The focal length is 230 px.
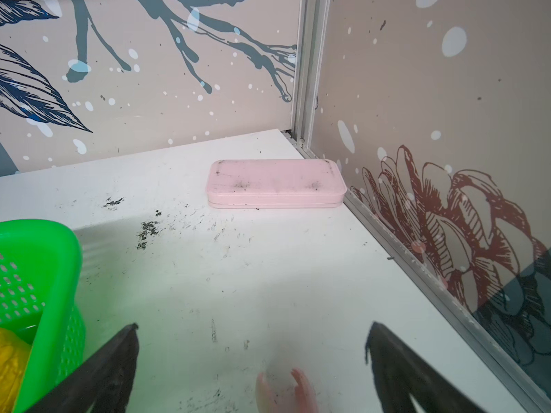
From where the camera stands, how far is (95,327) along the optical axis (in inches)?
8.29

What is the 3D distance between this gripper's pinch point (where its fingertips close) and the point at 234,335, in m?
0.142

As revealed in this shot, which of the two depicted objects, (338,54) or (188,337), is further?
(338,54)

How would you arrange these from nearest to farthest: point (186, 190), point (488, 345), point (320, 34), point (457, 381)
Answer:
1. point (457, 381)
2. point (488, 345)
3. point (186, 190)
4. point (320, 34)

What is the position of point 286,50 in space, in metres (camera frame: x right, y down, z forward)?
(0.019, -0.289, 0.456)

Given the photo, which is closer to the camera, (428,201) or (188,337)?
(188,337)

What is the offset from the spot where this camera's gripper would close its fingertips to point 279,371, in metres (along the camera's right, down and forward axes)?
(0.012, 0.083, 0.106)

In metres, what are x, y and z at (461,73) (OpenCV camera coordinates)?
(0.178, -0.120, 0.240)

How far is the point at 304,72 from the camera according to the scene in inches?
18.61

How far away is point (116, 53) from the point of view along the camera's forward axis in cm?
35.8

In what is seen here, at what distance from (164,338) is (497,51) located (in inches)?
14.81

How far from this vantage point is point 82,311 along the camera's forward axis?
0.220m

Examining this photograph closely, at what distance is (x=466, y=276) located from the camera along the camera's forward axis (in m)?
0.292

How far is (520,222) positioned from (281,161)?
0.270 meters

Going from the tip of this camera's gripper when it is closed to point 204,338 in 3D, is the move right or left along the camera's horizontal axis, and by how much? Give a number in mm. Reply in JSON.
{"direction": "left", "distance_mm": 58}

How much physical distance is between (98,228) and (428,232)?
17.53 inches

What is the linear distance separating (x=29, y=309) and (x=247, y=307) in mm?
202

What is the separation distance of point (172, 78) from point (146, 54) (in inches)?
2.00

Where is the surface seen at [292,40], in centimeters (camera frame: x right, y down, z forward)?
(3.0, -30.3, 45.0)

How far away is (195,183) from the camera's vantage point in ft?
1.241

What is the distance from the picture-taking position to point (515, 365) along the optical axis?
0.255m

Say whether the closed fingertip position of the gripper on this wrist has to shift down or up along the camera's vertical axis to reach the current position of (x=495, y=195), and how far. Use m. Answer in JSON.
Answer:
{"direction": "up", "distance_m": 0.059}

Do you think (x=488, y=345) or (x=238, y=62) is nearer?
(x=488, y=345)

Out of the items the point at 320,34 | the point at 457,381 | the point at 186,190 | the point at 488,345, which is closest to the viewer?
the point at 457,381

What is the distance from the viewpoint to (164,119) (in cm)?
44.4

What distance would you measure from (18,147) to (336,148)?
0.585 meters

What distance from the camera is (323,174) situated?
0.356m
